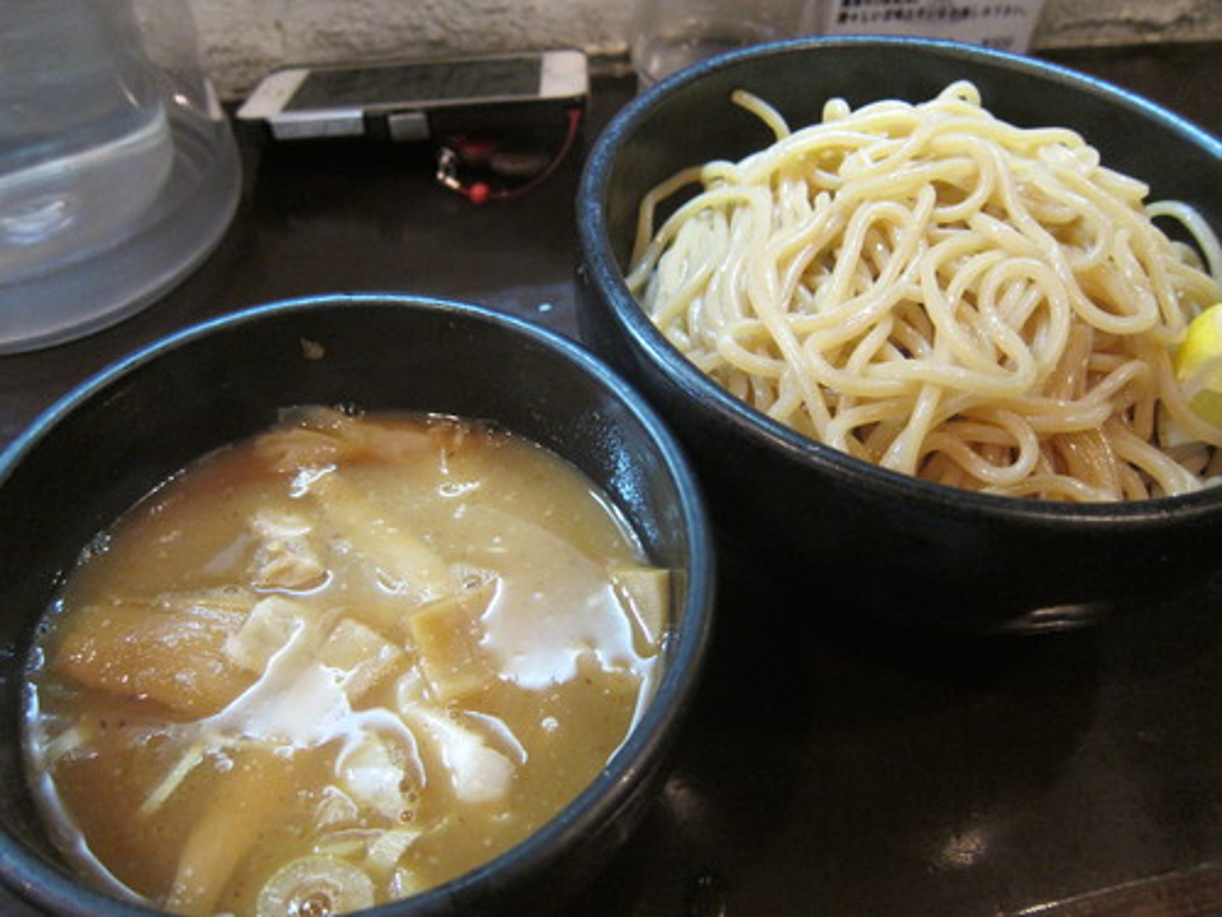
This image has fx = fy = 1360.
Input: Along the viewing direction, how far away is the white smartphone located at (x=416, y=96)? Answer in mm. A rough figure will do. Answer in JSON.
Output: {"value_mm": 471}
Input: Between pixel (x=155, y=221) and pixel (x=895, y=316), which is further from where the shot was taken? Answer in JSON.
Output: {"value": "pixel (x=155, y=221)"}
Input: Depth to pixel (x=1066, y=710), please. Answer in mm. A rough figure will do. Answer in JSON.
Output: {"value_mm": 336}
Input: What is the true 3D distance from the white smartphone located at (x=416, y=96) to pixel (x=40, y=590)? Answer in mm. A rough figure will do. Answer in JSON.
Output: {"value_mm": 231}
